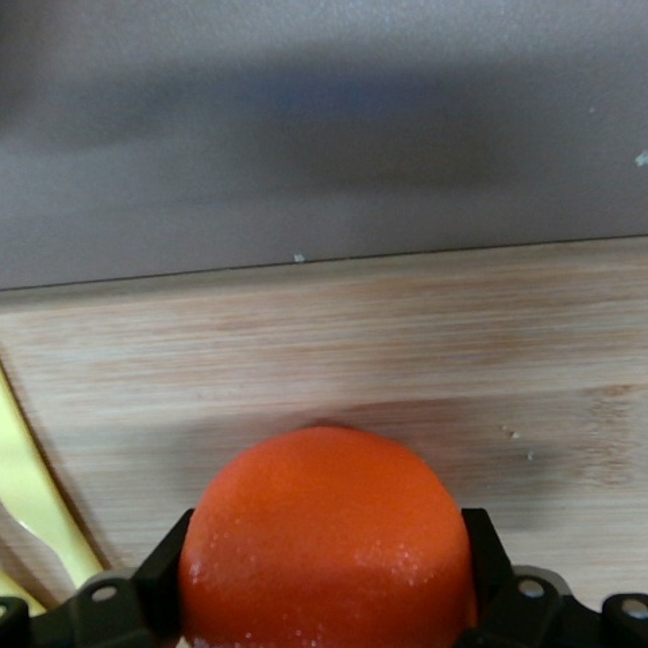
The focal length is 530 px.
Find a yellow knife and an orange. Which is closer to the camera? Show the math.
Yellow knife: pixel (0, 435), depth ≈ 15.4 cm
Orange: pixel (327, 540), depth ≈ 10.7 cm
Compare the depths: 10.7 < 15.4
Closer to the camera: orange
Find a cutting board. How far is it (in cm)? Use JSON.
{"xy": [594, 392], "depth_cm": 13.7}
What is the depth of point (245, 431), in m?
0.15
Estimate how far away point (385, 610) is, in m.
0.10
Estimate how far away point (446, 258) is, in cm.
13.1
